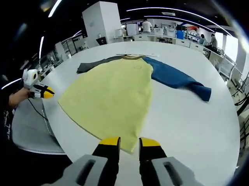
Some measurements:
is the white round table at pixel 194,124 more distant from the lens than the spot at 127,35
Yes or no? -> no
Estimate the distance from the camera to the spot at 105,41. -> Looking through the camera, the spot at 105,41 is about 2118 mm away.
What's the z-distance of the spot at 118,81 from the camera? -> The spot at 118,81 has a depth from the camera of 265 mm.
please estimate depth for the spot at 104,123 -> The distance between the camera and the spot at 104,123 comes out to 173 mm.
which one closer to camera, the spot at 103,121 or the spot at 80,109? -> Of the spot at 103,121 and the spot at 80,109, nearest the camera position is the spot at 103,121.
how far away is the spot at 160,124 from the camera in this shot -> The picture puts the spot at 160,124 at a depth of 157 mm.
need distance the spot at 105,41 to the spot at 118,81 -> The Euclidean distance from the spot at 105,41 to the spot at 118,81 measures 2728 mm.
